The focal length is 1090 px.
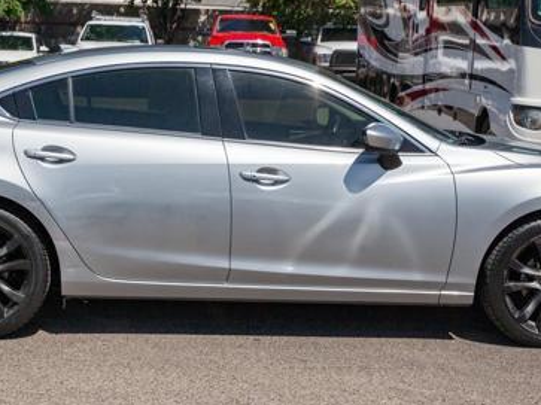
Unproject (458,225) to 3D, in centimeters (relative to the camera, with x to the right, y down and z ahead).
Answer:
(99, 12, 579)

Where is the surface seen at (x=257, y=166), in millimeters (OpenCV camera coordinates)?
(-70, -190, 5666)

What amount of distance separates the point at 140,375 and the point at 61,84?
5.41 feet

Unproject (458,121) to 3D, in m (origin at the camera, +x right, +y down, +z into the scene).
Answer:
(2.10, -0.91, 12.26)

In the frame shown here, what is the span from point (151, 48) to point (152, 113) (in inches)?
18.5

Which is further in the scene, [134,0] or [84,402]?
[134,0]

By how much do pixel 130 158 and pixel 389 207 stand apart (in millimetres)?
1377

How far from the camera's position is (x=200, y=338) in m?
5.93

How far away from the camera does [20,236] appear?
5608 mm

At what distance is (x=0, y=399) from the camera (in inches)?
191

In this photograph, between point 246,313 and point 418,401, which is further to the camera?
point 246,313

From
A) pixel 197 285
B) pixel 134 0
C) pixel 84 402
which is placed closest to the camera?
pixel 84 402

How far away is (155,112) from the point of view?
5.81 metres

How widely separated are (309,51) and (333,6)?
3.90m

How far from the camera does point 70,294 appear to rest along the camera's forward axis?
18.9ft

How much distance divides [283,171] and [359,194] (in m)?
0.41

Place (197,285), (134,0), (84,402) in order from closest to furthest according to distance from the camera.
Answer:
1. (84,402)
2. (197,285)
3. (134,0)

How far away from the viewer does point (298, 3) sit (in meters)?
42.3

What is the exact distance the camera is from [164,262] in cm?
570

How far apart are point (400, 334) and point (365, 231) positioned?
0.77 m

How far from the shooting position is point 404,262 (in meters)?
5.81

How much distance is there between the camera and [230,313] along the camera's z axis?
6485 mm
